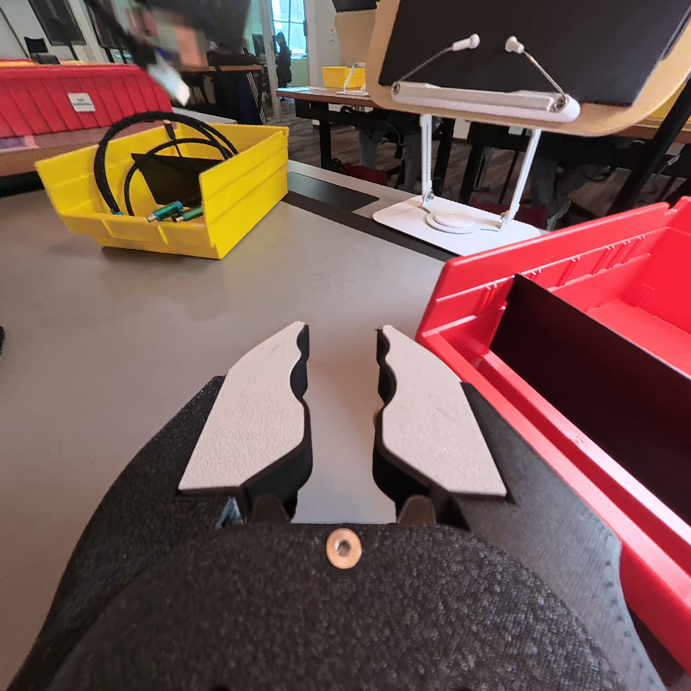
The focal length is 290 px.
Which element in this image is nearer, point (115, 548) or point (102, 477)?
point (115, 548)

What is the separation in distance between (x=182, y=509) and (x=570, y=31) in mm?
456

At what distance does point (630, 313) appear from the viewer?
0.306 metres

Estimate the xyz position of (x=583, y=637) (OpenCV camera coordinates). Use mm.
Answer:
(34, 41, 41)

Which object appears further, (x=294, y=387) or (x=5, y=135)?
(x=5, y=135)

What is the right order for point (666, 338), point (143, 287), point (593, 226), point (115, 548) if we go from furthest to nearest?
point (143, 287) → point (666, 338) → point (593, 226) → point (115, 548)

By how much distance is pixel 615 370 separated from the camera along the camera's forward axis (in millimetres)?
173

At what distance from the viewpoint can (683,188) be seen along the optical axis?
4.345 feet

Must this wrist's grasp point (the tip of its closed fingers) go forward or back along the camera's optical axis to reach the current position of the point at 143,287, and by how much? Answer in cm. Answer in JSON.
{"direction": "forward", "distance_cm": 19.5}

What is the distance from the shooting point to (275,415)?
3.13 inches

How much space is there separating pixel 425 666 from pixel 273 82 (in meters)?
6.493

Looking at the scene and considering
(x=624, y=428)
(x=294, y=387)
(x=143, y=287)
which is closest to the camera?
(x=294, y=387)

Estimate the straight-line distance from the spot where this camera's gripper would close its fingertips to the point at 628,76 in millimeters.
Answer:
354

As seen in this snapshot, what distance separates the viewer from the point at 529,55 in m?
0.288

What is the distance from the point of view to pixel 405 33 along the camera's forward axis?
0.357m

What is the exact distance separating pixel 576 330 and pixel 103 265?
0.506 metres

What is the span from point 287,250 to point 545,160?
1.931m

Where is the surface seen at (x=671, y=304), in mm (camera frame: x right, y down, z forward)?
(326, -41, 289)

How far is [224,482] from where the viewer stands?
2.48 inches

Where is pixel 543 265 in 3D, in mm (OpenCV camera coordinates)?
(153, -62, 224)

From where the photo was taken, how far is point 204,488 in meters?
0.062

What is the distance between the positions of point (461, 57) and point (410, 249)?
20.9 cm

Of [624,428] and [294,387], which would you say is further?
[624,428]

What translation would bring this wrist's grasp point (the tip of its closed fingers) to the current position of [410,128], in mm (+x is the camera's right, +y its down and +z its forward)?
(352, -1171, 1429)

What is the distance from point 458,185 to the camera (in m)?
2.734

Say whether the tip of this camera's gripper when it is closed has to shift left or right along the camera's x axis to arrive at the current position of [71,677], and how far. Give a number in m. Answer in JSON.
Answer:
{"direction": "left", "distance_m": 0.034}

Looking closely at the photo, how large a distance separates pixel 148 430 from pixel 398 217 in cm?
44.4
